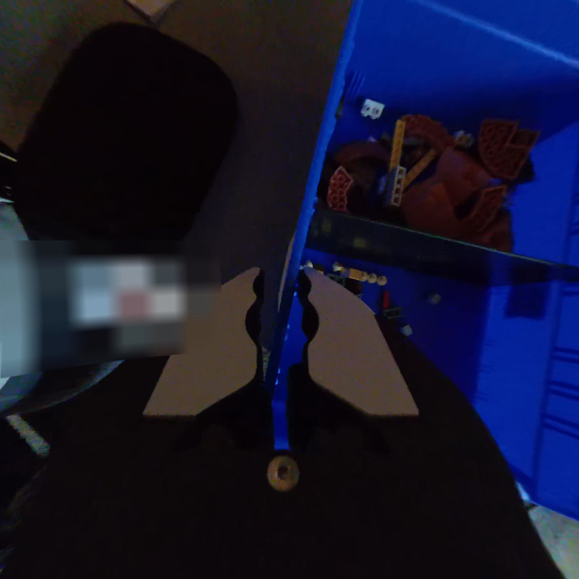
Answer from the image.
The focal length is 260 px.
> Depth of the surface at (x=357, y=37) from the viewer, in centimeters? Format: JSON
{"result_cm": 18}
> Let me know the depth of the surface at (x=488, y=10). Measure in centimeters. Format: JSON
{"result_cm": 16}
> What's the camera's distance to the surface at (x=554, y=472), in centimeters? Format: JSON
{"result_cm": 17}
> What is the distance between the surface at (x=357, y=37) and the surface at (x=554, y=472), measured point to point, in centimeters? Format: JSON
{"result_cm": 31}
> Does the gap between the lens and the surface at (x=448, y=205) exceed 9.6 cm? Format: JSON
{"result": true}
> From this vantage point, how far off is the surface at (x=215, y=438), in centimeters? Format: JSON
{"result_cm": 6}
